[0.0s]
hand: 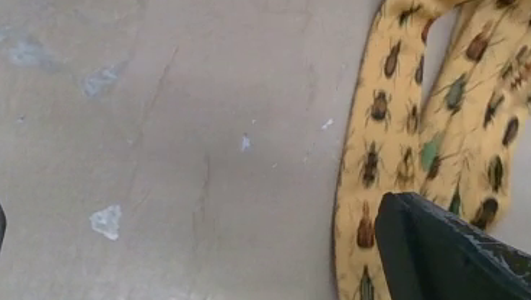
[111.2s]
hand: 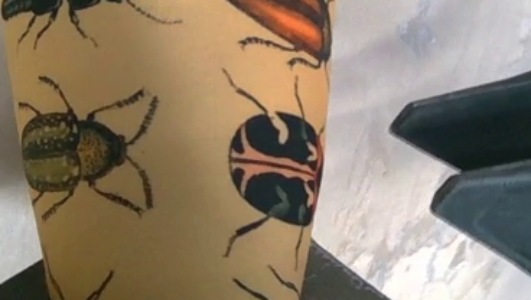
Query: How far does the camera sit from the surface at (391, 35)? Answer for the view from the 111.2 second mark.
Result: It's about 305mm away.
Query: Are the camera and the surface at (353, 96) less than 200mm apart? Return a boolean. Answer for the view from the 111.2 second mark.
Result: False
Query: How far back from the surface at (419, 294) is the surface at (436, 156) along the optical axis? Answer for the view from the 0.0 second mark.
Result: The surface at (436, 156) is farther by 259mm.
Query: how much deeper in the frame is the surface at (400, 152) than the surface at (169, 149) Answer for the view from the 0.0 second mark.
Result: Around 59mm deeper.
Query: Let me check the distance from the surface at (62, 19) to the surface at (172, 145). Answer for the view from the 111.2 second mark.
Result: Just about 21mm.
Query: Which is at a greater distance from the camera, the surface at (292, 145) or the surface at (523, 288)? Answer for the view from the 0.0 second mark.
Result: The surface at (292, 145) lies farther out.
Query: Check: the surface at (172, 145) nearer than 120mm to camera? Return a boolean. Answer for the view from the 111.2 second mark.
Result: True
